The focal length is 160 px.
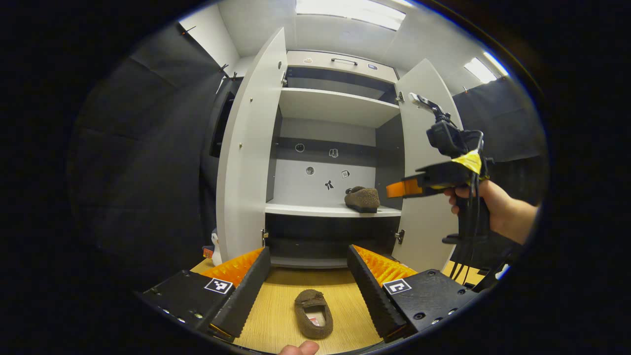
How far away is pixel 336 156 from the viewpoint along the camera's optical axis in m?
0.74

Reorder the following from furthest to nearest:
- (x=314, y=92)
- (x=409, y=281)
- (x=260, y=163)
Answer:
(x=314, y=92), (x=260, y=163), (x=409, y=281)

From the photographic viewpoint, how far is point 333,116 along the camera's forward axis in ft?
2.20

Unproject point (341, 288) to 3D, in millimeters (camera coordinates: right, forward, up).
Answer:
(97, 437, -441)

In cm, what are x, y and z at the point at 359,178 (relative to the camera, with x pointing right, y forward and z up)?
(21.9, 75.0, 1.3)

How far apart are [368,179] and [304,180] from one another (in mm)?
318

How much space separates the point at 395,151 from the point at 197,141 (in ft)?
3.43

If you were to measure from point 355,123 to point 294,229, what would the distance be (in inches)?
25.46

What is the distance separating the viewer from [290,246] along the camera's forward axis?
23.04 inches

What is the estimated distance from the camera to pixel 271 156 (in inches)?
22.15

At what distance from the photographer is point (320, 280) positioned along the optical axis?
49.2cm

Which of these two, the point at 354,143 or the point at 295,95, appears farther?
the point at 354,143

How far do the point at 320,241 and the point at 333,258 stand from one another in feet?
0.53

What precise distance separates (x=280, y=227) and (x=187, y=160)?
2.156 feet

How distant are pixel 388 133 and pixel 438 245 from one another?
1.793 ft

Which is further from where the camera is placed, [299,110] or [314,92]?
[299,110]

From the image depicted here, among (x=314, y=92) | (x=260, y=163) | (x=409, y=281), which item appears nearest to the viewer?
(x=409, y=281)

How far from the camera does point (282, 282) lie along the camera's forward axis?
1.484 feet

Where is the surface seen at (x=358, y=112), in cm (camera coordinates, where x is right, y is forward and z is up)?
(19.0, 60.1, 33.1)

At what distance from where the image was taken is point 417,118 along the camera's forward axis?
1.296 feet

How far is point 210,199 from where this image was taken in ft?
2.62

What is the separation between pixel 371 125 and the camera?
0.72 meters
